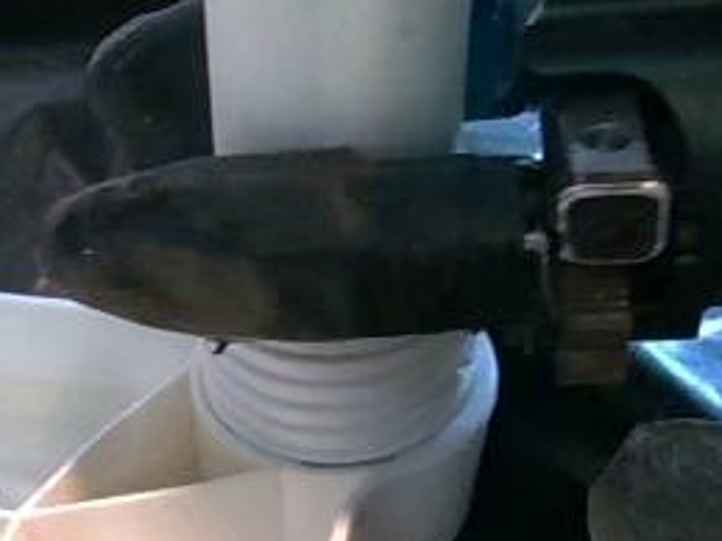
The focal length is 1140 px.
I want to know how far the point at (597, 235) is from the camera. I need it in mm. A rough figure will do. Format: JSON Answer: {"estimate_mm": 133}
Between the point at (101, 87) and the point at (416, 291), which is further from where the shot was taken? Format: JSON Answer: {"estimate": "point at (101, 87)"}
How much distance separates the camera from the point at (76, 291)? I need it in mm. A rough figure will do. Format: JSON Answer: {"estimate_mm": 148}
